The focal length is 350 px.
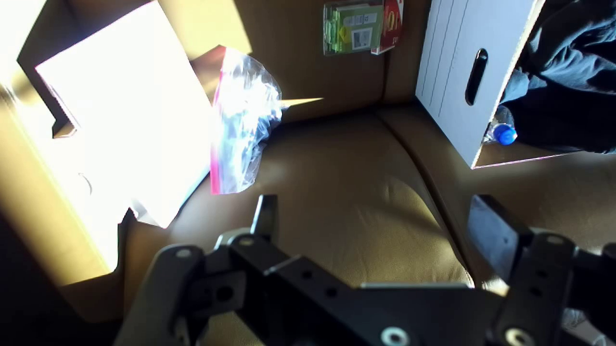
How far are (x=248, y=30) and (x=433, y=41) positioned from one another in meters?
0.369

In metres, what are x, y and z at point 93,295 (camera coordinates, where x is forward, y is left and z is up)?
(0.603, 0.370, -0.208)

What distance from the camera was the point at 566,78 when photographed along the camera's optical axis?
61.3 centimetres

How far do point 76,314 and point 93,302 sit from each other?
0.090m

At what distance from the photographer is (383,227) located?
2.089ft

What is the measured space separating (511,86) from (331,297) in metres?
0.623

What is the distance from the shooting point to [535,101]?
66.8 centimetres

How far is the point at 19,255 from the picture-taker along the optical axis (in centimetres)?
54.2

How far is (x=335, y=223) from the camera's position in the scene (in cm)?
63.9

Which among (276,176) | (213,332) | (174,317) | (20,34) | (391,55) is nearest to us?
(174,317)

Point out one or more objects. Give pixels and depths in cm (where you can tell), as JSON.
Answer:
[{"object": "green package", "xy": [356, 29], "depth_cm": 67.1}, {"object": "clear zip bag", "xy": [245, 119]}]

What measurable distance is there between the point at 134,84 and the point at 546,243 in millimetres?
562

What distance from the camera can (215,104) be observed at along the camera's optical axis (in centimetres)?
66.3

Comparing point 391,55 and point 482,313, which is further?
point 391,55

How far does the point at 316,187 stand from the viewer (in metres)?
0.689

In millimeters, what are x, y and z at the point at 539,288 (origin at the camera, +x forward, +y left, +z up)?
(86, -56, -28)

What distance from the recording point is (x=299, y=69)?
70.5 cm

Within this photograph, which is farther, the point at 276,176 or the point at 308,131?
the point at 308,131
